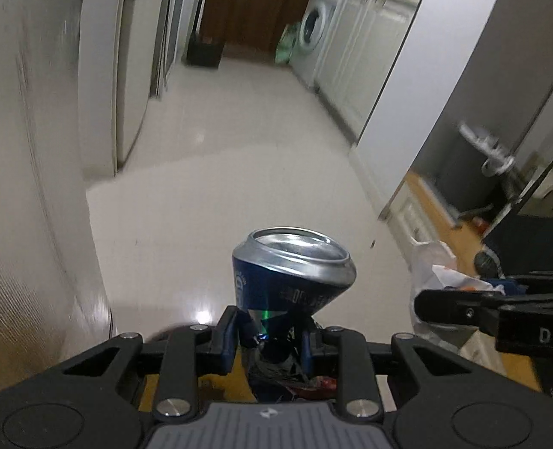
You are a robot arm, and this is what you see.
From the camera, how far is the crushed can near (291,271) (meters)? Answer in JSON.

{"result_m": 0.11}

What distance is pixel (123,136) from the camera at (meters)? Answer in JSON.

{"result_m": 1.00}

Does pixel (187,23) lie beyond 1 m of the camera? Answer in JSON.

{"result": true}

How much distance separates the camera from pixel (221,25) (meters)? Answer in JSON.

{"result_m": 2.43}

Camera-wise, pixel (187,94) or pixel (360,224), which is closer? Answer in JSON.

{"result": "pixel (360,224)"}

